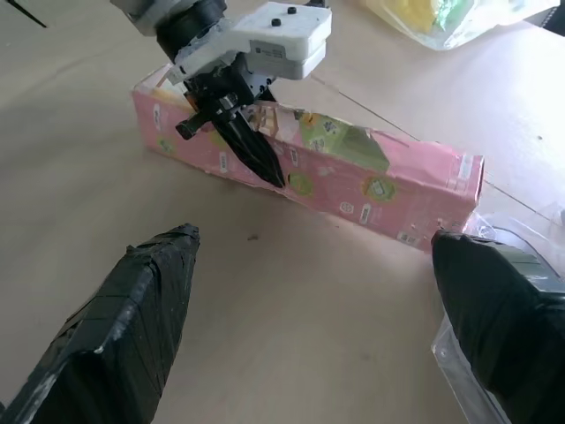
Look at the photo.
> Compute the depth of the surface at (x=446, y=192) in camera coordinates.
218 millimeters
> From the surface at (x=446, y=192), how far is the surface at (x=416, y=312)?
87 millimeters
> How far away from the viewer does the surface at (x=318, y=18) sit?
196 millimeters
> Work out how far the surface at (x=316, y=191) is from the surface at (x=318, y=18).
119 millimeters
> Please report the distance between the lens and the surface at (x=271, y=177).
266 millimeters
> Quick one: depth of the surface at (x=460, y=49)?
474 millimeters
